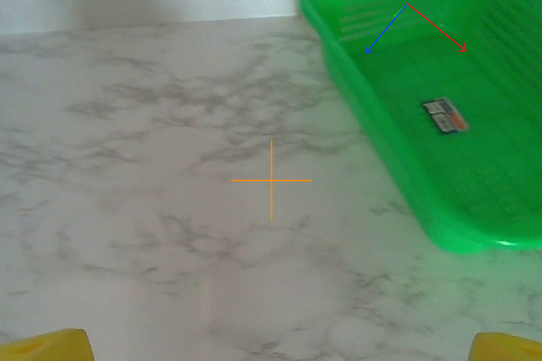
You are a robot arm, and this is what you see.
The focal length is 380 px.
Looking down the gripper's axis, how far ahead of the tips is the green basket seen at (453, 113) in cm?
Approximately 37.3 cm.

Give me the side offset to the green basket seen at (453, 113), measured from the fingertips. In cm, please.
My estimate is 19.7 cm right.

